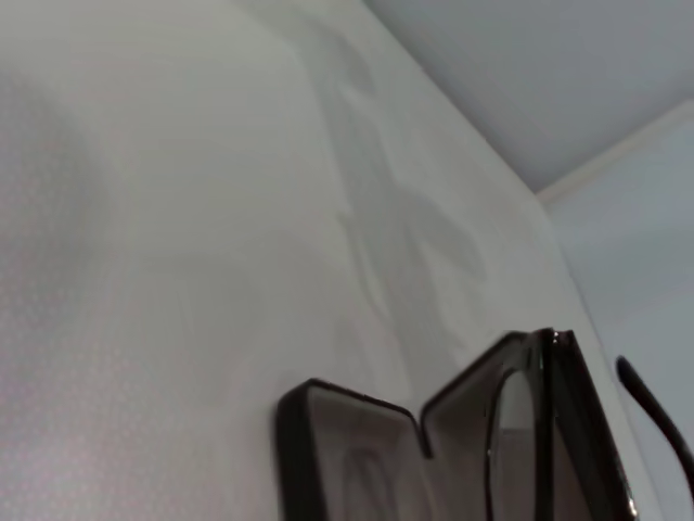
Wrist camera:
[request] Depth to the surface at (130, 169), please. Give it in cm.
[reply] 20.5
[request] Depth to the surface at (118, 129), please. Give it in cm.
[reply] 21.1
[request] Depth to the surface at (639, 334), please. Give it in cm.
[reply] 50.4
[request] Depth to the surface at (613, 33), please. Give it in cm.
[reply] 53.7
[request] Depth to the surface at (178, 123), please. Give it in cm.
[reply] 23.7
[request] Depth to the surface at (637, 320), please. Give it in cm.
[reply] 51.0
